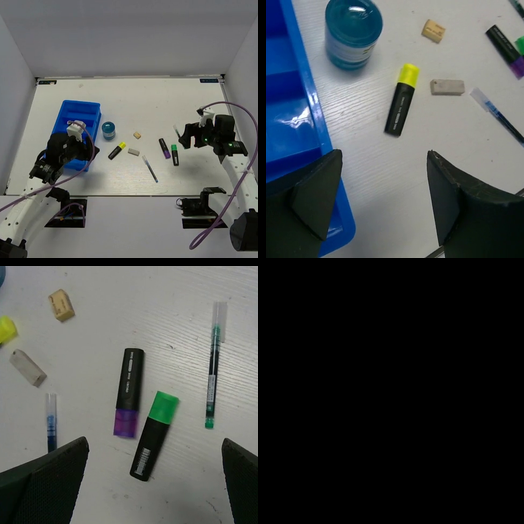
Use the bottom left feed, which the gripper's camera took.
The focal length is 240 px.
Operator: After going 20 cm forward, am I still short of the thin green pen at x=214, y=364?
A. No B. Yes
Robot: A
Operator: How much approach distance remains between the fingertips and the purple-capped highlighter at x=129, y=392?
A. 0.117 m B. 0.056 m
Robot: A
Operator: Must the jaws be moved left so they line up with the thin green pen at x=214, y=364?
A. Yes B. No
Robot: B
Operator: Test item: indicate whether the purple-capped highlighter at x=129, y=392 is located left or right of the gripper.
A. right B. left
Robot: B
